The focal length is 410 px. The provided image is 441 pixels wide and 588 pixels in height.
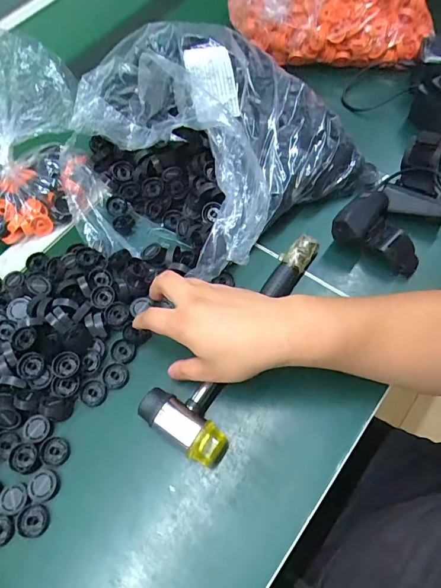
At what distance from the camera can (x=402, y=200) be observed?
1.446ft

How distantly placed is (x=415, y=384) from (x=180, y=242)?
0.278 m

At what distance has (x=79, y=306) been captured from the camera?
0.427 meters

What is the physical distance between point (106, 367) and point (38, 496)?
123 mm

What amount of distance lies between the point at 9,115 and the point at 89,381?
317 millimetres

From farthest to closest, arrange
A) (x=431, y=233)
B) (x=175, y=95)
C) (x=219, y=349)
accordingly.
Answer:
1. (x=431, y=233)
2. (x=175, y=95)
3. (x=219, y=349)

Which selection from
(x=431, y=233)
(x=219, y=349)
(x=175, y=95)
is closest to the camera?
(x=219, y=349)

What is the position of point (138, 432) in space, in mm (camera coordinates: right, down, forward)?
(-77, 130, 387)

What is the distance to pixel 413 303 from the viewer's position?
0.344m

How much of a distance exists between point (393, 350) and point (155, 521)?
9.58 inches

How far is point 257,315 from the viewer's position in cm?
32.4

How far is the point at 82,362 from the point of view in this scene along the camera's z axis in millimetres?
405

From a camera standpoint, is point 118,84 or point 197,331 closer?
point 197,331

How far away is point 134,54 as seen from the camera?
1.506ft

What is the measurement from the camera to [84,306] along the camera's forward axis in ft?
1.402

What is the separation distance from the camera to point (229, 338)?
32.7 centimetres

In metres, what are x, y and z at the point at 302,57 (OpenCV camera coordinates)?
(0.117, -0.336, 0.585)

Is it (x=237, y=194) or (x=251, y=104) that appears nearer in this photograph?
(x=237, y=194)

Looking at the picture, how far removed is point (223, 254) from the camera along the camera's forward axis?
42.2cm

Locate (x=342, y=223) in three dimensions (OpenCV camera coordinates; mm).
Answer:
(121, -70, 409)

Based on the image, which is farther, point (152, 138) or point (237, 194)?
point (152, 138)

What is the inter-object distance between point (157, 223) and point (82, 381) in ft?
0.657

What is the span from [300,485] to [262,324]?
14.8cm
